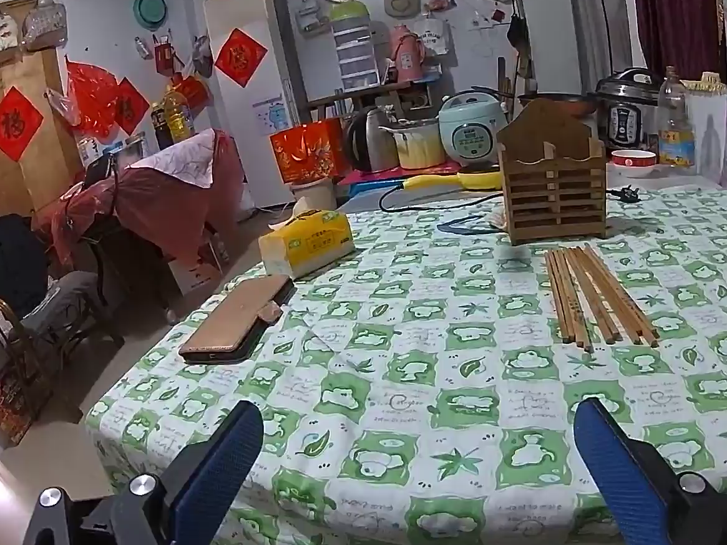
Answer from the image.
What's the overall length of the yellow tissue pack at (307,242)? 14.4 centimeters
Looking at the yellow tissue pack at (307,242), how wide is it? 8.4 centimeters
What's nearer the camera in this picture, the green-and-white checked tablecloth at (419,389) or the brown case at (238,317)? the green-and-white checked tablecloth
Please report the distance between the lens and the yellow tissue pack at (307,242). 51.9 centimeters
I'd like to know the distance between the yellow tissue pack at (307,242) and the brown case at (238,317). 16.3 centimeters
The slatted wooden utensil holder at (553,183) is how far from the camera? 47.9 centimeters
